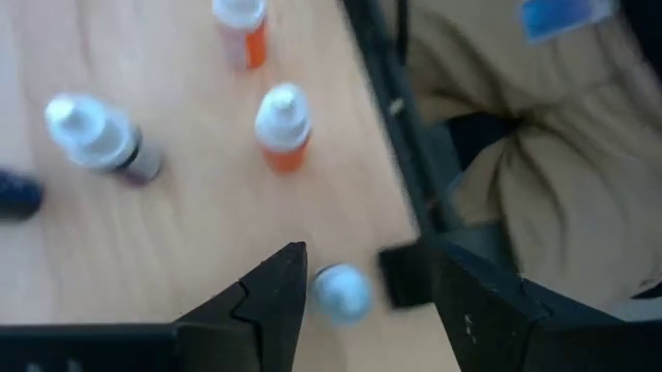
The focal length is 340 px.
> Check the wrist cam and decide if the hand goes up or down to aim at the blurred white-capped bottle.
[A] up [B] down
B
